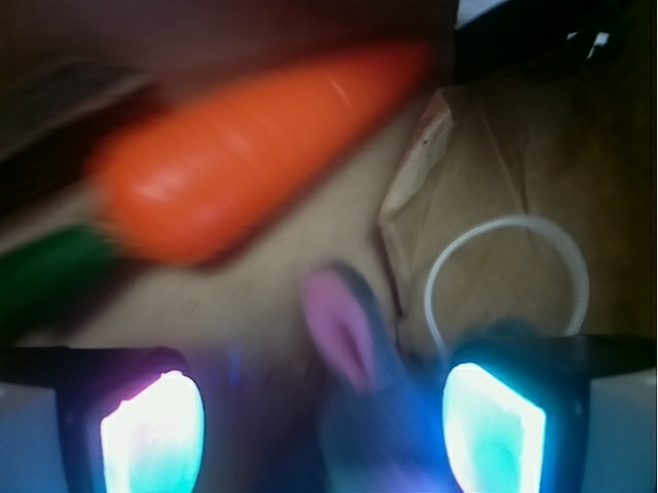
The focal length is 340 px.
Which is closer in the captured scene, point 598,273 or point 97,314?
point 97,314

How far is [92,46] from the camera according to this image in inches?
2.65

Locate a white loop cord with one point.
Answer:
[505,273]

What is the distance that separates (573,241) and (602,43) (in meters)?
0.056

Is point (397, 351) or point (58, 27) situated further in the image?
point (397, 351)

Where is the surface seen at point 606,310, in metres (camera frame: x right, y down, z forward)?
(0.094, 0.019, 0.101)

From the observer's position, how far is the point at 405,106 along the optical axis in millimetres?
95

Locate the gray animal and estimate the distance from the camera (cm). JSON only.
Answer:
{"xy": [374, 427], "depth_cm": 9.3}

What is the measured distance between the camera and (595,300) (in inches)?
4.03

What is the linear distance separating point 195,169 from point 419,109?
0.066 metres

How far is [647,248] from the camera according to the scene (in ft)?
0.287

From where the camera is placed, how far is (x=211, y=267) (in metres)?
0.087

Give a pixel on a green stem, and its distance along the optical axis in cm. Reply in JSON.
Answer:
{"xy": [47, 273], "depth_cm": 7.5}

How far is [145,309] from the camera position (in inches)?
3.24

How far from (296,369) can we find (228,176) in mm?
52

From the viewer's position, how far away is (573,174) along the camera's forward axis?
95 mm

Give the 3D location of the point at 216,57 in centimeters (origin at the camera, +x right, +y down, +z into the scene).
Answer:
(-2.3, -4.6, 7.8)

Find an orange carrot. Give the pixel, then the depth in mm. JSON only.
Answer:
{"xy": [246, 149], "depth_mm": 76}

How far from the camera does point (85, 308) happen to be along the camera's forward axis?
0.079 metres

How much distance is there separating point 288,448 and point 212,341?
3.5 cm
